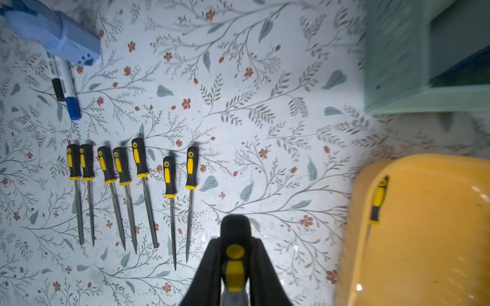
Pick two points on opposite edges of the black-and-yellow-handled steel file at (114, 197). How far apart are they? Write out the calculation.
Actual size ≈ 15.6 cm
Edge pixels: (102, 146), (124, 236)
Apparent size = √((124 - 102)² + (236 - 146)²) = 93 px
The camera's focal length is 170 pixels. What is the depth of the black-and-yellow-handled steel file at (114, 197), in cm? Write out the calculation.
Distance = focal length · actual size / apparent size = 170 · 15.6 / 93 = 28.5 cm
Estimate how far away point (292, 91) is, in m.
0.25
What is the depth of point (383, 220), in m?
0.22
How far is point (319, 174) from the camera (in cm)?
23.8
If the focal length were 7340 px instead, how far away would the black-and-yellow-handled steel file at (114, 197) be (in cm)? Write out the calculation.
Distance = focal length · actual size / apparent size = 7340 · 15.6 / 93 = 1231.2 cm
